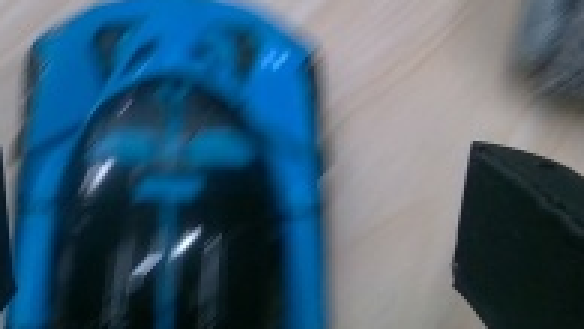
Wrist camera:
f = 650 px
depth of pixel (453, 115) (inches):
6.9
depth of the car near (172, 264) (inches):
4.5
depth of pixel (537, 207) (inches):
3.1
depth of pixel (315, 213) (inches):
5.3
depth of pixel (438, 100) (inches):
7.0
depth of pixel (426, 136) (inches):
6.8
